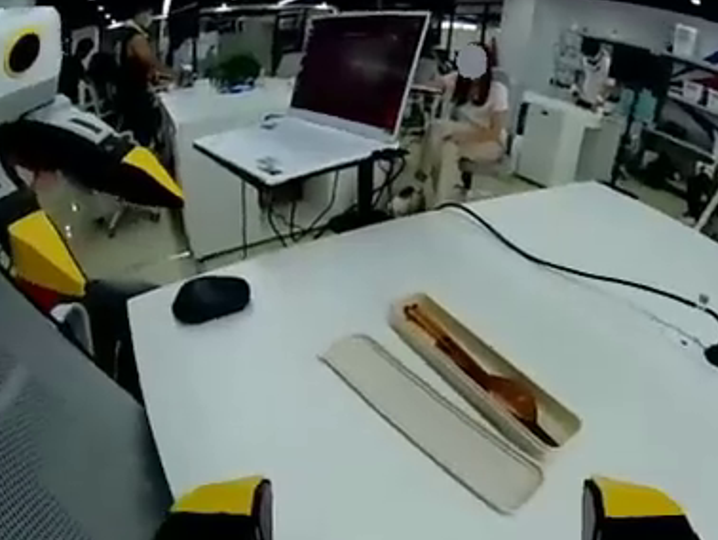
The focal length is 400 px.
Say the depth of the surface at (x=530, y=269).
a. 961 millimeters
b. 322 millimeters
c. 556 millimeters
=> c
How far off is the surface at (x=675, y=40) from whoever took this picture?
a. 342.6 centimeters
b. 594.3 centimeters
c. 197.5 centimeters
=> a
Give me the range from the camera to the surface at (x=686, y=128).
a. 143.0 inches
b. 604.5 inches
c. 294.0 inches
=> a
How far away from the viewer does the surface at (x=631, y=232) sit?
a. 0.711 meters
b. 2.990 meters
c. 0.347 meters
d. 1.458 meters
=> a
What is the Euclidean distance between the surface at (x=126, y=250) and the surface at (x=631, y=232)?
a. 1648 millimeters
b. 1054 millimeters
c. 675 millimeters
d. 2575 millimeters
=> d
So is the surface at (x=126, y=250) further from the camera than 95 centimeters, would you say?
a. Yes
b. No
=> a
